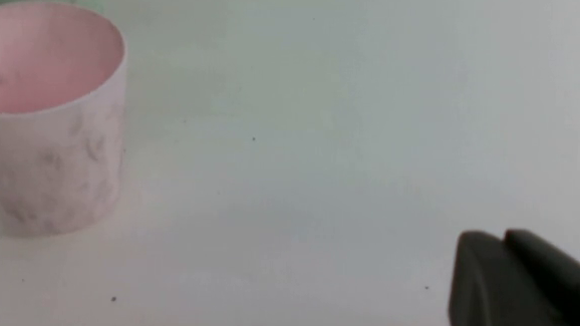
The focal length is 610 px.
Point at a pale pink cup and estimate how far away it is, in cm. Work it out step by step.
Position in the image: (32, 70)
Opposite edges: (32, 2), (32, 234)
Size in the image = 234 − 2 = 232 px
Real size ≈ 10.6 cm
Depth = focal length × real size / size in the image = 610 × 10.6 / 232 = 27.9 cm
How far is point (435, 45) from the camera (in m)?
0.42
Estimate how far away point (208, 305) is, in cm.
26.3
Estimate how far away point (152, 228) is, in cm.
29.2
